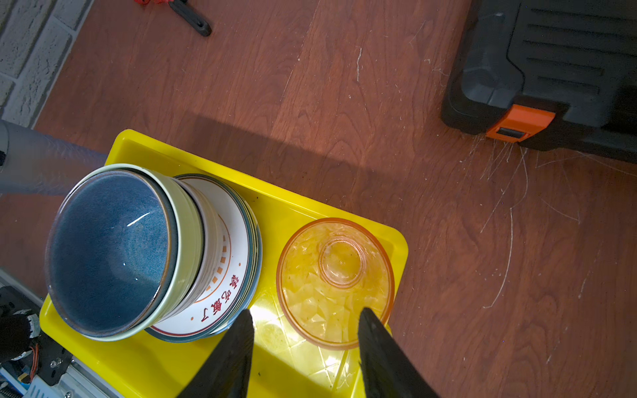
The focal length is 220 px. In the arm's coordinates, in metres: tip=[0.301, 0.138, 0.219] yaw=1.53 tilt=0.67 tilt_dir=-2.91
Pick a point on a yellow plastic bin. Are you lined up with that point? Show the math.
Yellow plastic bin: at (147, 366)
Going straight down, the gripper lands at: (323, 287)
Error right in the image ≈ -0.211 m
Error up in the image ≈ -0.103 m
Image right, in the arm's axes = (cos(yaw), sin(yaw)) = (cos(1.53), sin(1.53)) = (0.041, 0.999)
Image up, in the arm's axes = (-sin(yaw), cos(yaw)) = (-0.999, 0.041)
Move = error right × image right + error up × image up = -0.211 × (0.041, 0.999) + (-0.103) × (-0.999, 0.041) = (0.094, -0.215) m
Goal = tip + move = (0.301, 0.138) + (0.094, -0.215) = (0.395, -0.077) m
Length of the move = √(0.094² + (-0.215)²) = 0.235 m
Lined up (within 0.02 m)? 0.235 ≥ 0.02, so no
